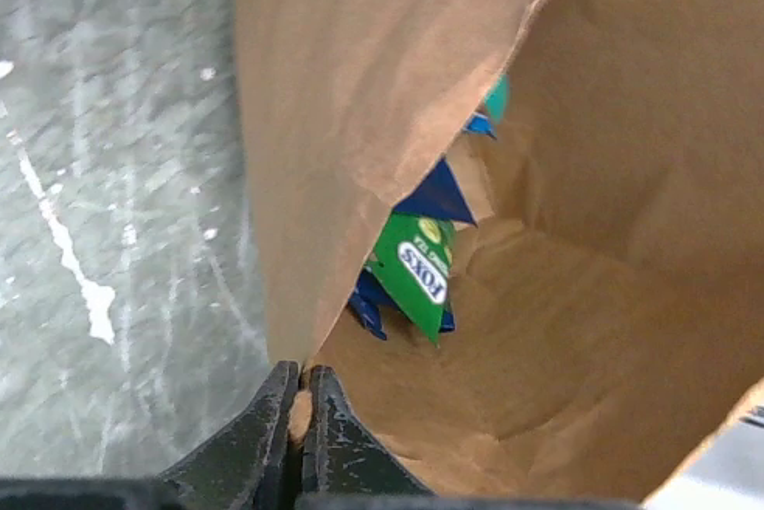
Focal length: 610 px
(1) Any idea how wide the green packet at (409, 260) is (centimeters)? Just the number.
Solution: 4.0
